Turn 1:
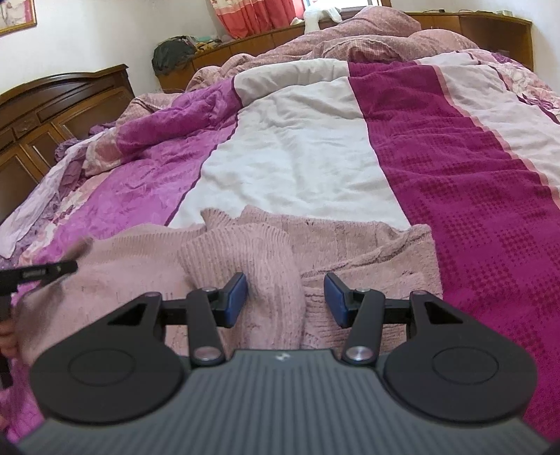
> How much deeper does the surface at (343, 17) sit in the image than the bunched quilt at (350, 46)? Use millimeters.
1139 mm
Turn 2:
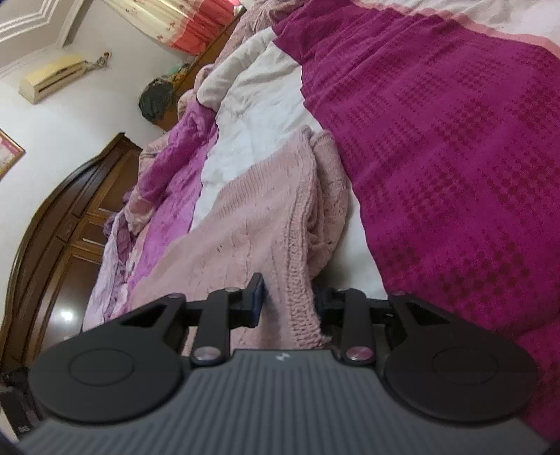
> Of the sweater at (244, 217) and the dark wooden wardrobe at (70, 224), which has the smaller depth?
the sweater
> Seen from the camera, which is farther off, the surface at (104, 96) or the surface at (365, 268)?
the surface at (104, 96)
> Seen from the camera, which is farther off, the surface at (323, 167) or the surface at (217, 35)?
the surface at (217, 35)
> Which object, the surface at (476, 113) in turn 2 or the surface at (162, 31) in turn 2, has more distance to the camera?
the surface at (162, 31) in turn 2
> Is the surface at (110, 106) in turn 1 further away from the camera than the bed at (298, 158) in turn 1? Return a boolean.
true
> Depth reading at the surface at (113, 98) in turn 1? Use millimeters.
1452 mm
